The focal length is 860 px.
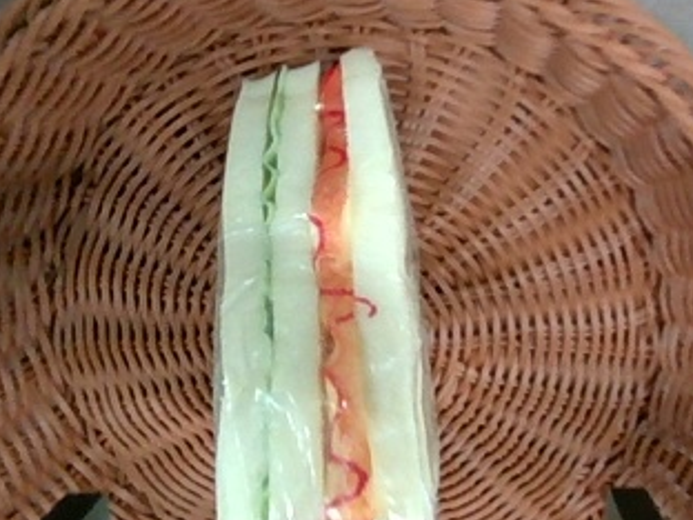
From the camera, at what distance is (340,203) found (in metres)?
0.24

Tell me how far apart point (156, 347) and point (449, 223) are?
0.378 ft

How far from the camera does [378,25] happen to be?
279mm

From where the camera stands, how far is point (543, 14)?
0.23 m

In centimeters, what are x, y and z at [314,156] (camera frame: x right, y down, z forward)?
(-0.9, -2.9, 24.5)

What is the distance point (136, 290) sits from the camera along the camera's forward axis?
0.32 m

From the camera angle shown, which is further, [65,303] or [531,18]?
[65,303]

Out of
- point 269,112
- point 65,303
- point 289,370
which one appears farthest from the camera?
point 65,303

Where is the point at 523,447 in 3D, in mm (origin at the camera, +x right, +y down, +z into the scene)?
(65, 69, 319)

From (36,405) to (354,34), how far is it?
0.573 feet

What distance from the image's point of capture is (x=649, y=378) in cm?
30.7

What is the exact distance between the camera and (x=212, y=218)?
0.31m

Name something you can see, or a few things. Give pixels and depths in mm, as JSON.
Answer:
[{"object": "basket", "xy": [609, 198], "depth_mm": 289}]

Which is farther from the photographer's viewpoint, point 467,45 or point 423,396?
point 467,45

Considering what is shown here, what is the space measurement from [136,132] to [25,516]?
0.452ft

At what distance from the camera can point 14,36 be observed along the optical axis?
25.5 centimetres

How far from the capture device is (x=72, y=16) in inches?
9.99

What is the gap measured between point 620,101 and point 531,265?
2.77 inches
